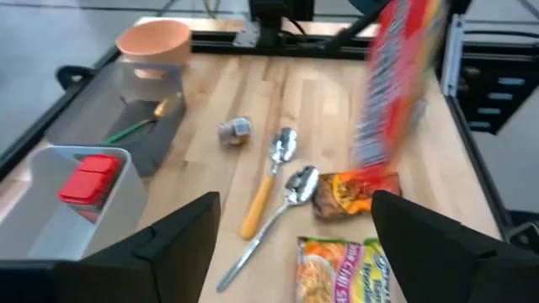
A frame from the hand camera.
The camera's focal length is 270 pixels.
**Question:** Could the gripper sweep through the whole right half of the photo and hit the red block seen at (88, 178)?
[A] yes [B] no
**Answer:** [B] no

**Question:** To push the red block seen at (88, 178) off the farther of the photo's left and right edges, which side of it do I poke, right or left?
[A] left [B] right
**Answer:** [A] left

